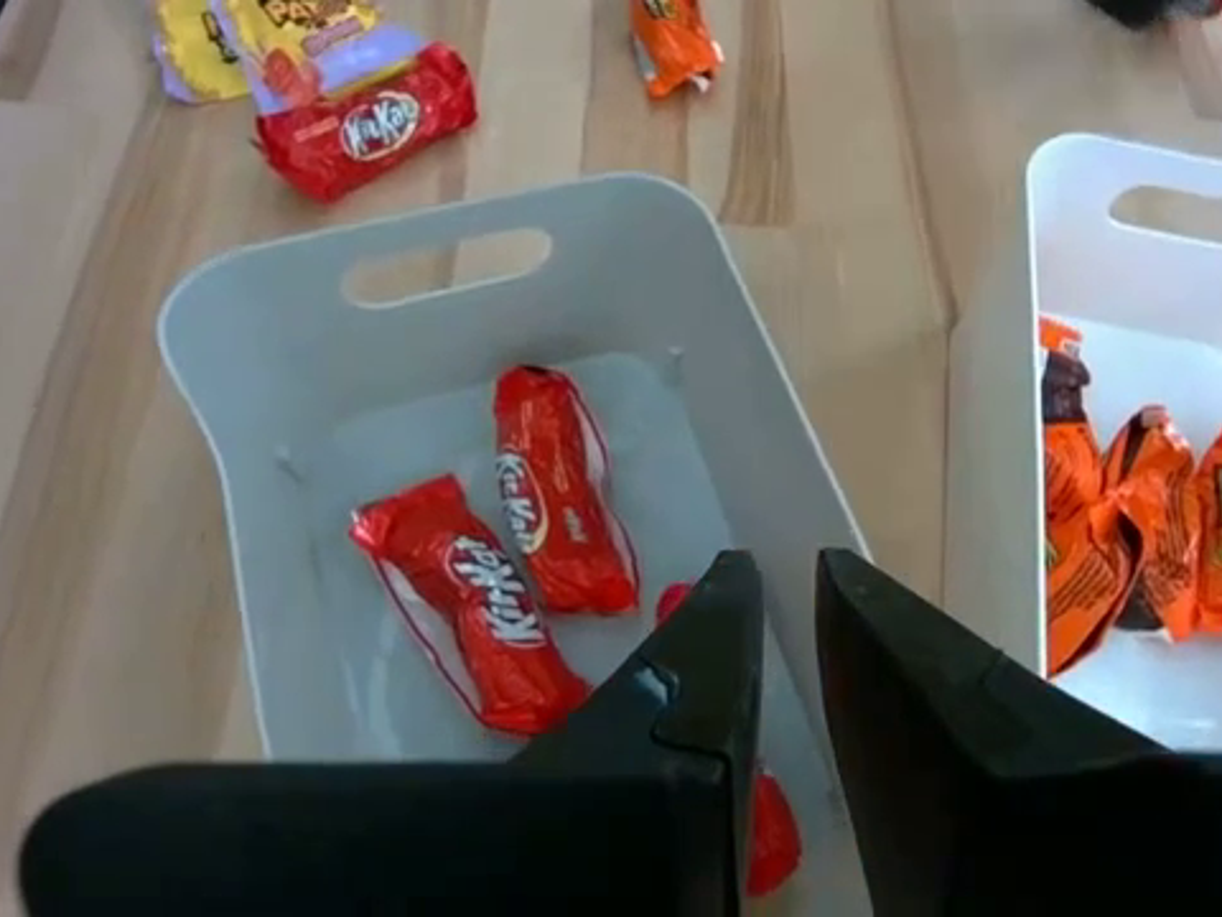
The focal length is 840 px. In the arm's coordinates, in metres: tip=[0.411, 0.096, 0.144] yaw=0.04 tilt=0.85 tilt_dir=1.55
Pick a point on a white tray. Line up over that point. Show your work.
White tray: at (322, 304)
Where the gripper would land: (728, 757)
Offset right in the picture ≈ -0.115 m
Offset up in the picture ≈ 0.105 m
Picture right, in the arm's axes = (cos(yaw), sin(yaw)) = (cos(0.04), sin(0.04)) = (0.999, 0.040)
Picture up, in the arm's axes = (-sin(yaw), cos(yaw)) = (-0.040, 0.999)
Move = offset right × picture right + offset up × picture up = -0.115 × (0.999, 0.040) + 0.105 × (-0.040, 0.999) = (-0.119, 0.100) m
Target = tip + move = (0.411, 0.096) + (-0.119, 0.100) = (0.292, 0.196) m
Distance to move = √((-0.119)² + 0.100²) = 0.155 m
Lined up to begin with (within 0.02 m)? 0.155 ≥ 0.02, so no
